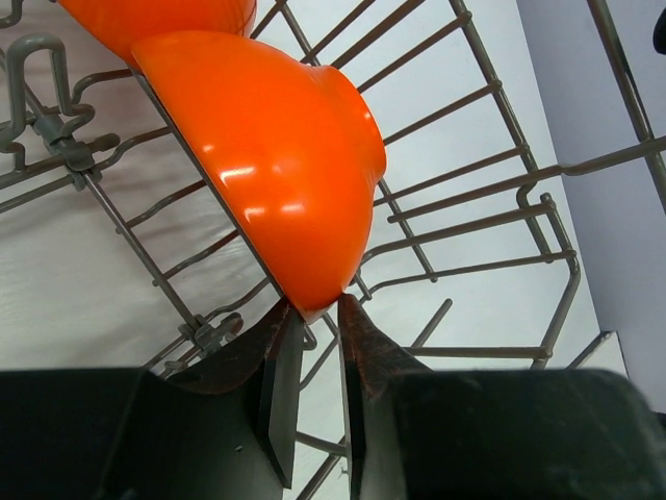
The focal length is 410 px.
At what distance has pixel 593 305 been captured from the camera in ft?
2.217

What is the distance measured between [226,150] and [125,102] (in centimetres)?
16.3

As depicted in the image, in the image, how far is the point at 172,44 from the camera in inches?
4.46

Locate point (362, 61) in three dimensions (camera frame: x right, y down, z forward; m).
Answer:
(0.024, -0.177, 0.369)

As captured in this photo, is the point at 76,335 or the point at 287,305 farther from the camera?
the point at 76,335

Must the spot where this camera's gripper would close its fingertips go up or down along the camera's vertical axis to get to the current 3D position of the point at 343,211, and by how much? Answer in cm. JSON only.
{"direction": "up", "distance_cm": 3.0}

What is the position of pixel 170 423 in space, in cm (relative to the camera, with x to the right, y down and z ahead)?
(-1.8, 1.9, 4.5)

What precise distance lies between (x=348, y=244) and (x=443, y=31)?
10.9 centimetres

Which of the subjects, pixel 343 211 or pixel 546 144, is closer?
pixel 343 211

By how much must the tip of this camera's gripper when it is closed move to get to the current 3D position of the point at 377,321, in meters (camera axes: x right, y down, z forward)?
(0.039, 0.036, 0.178)

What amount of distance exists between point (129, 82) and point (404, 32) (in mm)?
298

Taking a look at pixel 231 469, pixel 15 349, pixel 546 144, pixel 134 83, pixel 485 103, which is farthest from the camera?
pixel 546 144

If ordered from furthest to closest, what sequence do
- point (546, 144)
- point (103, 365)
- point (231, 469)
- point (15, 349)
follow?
point (546, 144), point (103, 365), point (15, 349), point (231, 469)

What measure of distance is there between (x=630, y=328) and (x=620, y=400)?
0.768m

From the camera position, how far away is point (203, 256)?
0.224 m

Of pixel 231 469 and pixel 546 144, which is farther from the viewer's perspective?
pixel 546 144

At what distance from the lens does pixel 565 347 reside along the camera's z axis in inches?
21.79

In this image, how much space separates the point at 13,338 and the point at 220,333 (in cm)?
8.8

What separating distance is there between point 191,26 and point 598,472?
0.156 meters

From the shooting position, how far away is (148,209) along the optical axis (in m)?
0.223

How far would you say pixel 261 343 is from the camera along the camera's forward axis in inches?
3.77

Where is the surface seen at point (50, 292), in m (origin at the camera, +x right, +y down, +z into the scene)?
(-0.132, 0.017, 0.186)

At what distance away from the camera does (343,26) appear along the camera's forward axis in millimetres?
200

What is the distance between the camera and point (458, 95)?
0.470 m

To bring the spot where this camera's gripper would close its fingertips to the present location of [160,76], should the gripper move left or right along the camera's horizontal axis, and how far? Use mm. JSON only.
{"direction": "left", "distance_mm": 41}

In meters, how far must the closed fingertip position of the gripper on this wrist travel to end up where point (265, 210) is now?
0.050

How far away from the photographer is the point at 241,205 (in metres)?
0.109
